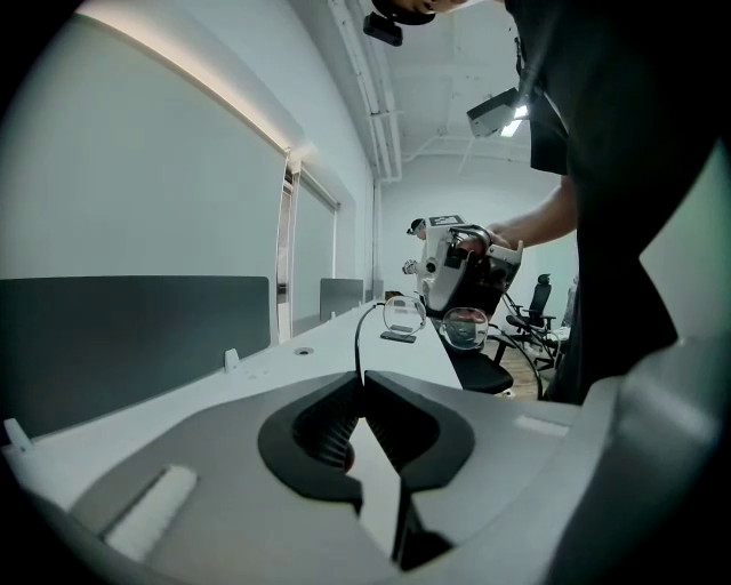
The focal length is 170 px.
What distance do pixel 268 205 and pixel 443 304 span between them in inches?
34.96

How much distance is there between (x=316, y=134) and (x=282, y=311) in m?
1.120

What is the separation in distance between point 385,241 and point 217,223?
2411 mm

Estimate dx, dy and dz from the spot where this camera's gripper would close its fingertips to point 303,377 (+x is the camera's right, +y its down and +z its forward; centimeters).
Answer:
(-15.7, 17.0, 27.7)

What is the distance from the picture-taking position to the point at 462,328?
0.180 metres

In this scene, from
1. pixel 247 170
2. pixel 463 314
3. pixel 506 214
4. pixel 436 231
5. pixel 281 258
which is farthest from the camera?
pixel 506 214

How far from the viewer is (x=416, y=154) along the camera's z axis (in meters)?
2.294

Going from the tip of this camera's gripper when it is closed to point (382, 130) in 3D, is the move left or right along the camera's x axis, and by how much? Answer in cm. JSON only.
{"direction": "right", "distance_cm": 22.2}

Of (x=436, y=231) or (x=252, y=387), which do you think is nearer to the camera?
(x=436, y=231)

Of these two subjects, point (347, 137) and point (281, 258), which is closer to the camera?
point (281, 258)

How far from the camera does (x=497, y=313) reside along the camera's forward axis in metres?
2.513

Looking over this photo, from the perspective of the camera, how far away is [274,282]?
31.73 inches

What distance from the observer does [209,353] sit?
31.4cm

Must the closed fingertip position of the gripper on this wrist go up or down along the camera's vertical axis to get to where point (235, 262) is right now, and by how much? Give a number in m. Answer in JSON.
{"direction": "up", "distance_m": 0.153}

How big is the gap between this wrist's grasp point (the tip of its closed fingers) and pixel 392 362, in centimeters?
41.8

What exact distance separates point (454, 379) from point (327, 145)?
4.719 ft

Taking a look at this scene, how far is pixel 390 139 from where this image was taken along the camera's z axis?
6.171ft

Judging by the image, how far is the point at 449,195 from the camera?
239.4 cm

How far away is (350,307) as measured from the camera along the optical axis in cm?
124.2

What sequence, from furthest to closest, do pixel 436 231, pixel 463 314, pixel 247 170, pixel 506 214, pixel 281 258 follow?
1. pixel 506 214
2. pixel 281 258
3. pixel 247 170
4. pixel 436 231
5. pixel 463 314

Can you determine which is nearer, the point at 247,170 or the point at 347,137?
the point at 247,170

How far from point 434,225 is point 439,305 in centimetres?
13.7

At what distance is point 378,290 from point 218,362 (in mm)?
2083

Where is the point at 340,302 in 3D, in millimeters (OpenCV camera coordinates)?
(-143, 91, 1089)

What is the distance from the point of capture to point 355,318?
1.071 m

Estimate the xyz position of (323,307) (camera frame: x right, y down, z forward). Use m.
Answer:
(-0.206, 0.104, 0.880)

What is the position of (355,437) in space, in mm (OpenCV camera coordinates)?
(-12, 233, 219)
